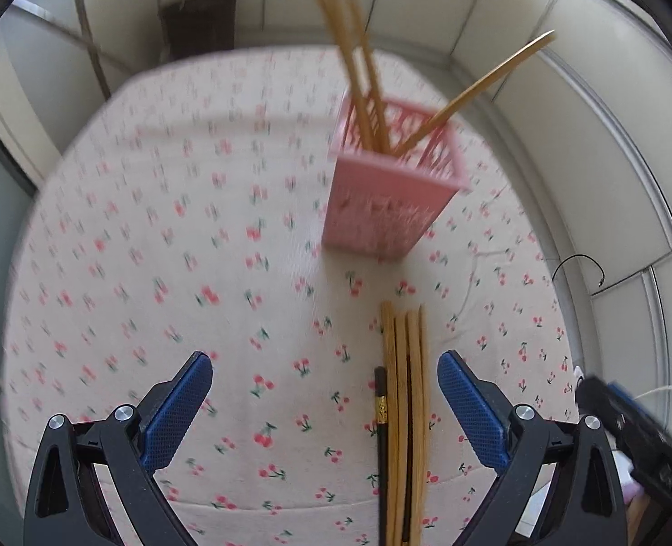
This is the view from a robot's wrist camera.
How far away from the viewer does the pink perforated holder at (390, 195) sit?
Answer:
6.0 inches
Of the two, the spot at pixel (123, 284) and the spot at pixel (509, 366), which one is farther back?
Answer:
the spot at pixel (509, 366)
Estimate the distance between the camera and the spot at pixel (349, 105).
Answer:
5.8 inches
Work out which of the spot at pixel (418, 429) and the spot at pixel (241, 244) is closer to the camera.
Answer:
the spot at pixel (418, 429)
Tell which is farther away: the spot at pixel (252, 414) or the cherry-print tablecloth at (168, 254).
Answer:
the cherry-print tablecloth at (168, 254)
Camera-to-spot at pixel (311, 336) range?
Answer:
7.6 inches
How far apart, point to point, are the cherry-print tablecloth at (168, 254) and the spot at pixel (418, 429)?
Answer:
9.2 inches
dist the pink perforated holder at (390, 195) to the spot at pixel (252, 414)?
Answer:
6.5 inches
